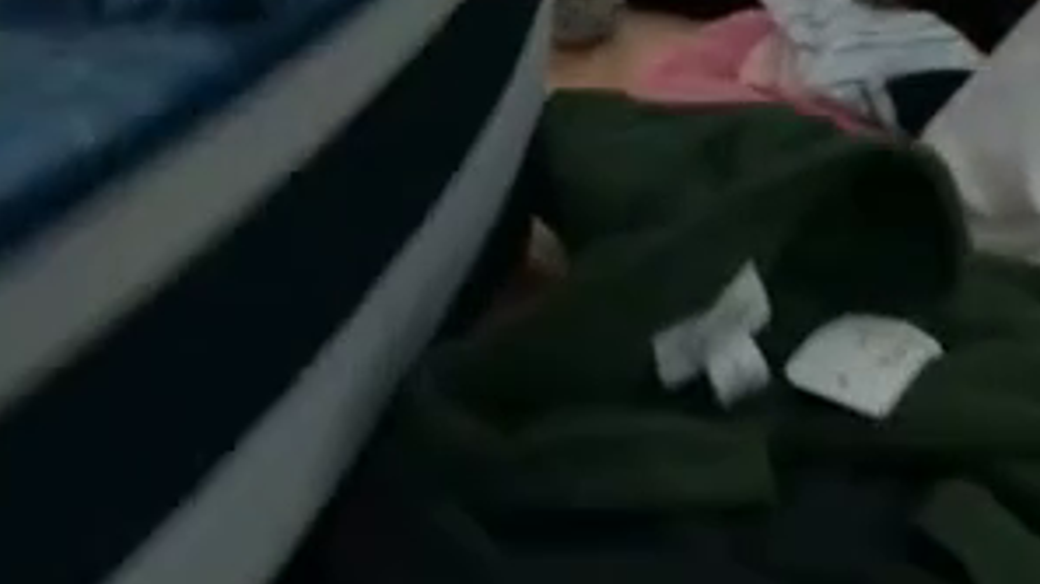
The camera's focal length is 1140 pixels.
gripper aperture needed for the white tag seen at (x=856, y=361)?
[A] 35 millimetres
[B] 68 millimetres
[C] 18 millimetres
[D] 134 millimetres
A
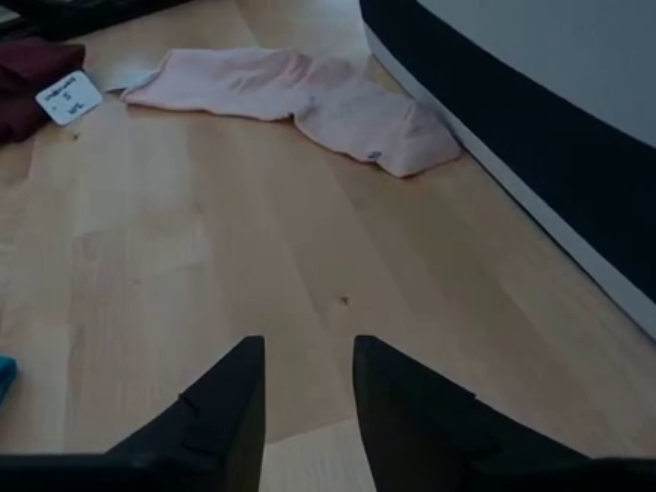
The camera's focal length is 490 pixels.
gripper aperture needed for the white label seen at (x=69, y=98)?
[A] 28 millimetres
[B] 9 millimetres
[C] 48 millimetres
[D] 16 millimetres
C
